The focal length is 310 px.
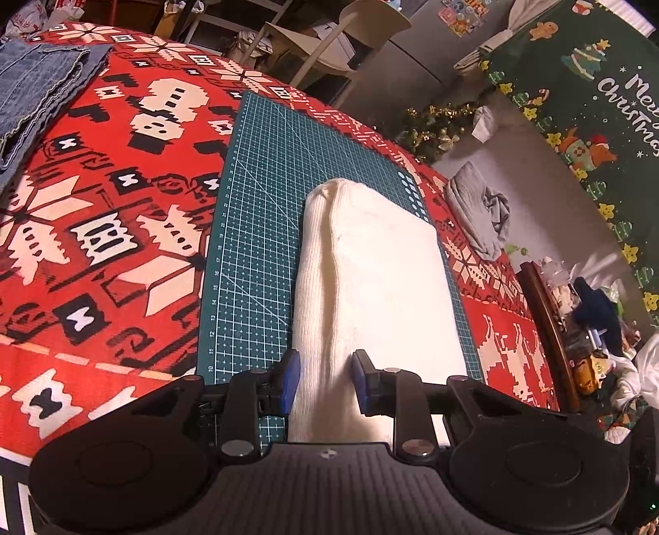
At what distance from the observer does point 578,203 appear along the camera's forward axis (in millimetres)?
899

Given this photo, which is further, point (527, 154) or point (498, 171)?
point (498, 171)

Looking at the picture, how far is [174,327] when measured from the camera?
0.493 ft

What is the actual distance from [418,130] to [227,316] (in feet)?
5.438

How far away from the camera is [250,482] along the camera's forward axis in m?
0.049

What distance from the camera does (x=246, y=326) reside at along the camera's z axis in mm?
177

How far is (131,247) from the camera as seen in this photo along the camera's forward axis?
0.503 ft

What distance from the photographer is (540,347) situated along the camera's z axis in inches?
19.41

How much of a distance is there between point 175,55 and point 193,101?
129mm

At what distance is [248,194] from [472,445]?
8.97 inches

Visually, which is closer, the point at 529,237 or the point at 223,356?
the point at 223,356

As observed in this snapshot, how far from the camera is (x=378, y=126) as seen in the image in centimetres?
163.2

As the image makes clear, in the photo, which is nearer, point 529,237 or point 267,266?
point 267,266

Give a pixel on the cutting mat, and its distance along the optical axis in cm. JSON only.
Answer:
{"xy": [255, 231], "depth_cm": 21.7}

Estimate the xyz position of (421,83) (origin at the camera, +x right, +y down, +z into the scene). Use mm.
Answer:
(526, -1166, 1414)

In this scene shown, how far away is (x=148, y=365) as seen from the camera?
132 millimetres

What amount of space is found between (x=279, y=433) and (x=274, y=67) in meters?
1.679

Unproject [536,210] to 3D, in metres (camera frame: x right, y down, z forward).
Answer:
(0.901, -0.337, 1.084)
